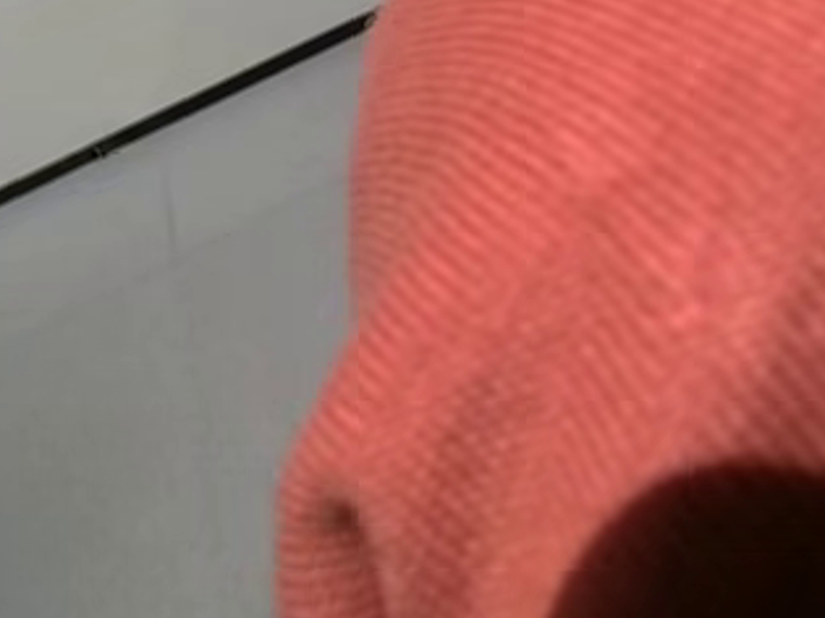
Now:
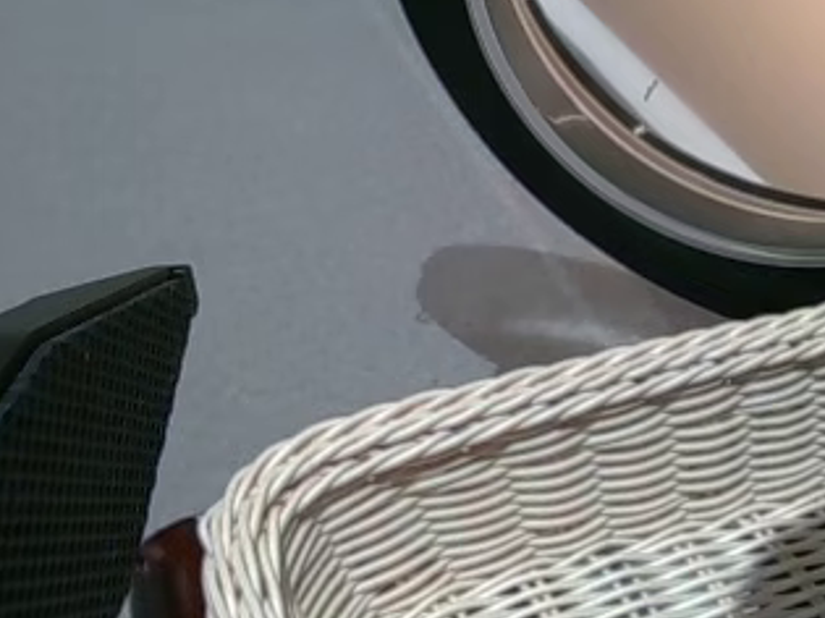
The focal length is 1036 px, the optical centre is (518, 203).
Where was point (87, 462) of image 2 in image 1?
on the gripper
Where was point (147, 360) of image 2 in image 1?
on the gripper
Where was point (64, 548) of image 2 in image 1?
on the gripper
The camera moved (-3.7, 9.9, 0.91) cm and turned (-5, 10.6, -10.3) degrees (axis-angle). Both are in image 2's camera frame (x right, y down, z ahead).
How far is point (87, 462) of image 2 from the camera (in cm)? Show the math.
Match in image 1: it moves with the camera, so can't triangulate
Estimated depth ≈ 9.0 cm
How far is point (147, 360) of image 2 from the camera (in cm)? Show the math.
Match in image 1: it moves with the camera, so can't triangulate
Estimated depth ≈ 10.1 cm
